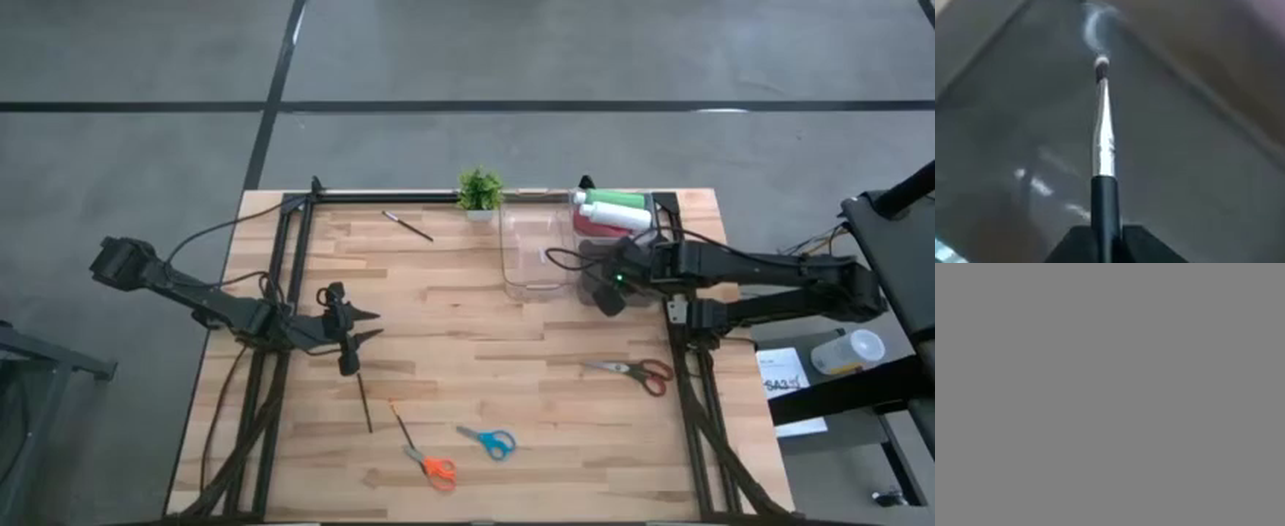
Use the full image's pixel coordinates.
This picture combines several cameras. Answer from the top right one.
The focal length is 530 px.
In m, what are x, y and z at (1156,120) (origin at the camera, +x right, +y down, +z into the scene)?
(0.019, -0.004, 0.227)

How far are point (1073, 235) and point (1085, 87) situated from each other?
0.129 meters

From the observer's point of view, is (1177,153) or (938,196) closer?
(938,196)

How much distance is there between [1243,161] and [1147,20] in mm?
73

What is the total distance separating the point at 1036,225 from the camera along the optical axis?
20.8cm

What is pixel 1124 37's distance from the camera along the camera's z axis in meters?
0.229

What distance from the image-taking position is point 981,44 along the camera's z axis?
0.213m

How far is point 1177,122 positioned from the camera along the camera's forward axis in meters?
0.229

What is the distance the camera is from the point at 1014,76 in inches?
8.45

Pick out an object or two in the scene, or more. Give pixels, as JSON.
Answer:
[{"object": "thin dark brush", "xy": [1103, 186]}]

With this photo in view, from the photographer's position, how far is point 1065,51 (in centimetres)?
22.1

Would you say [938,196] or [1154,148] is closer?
[938,196]

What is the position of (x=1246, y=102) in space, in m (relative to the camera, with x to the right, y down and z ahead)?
(0.058, -0.012, 0.235)

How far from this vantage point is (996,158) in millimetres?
208

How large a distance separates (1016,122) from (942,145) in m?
0.030

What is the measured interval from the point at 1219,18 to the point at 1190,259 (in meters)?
0.103

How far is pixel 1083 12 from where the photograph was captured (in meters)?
0.226
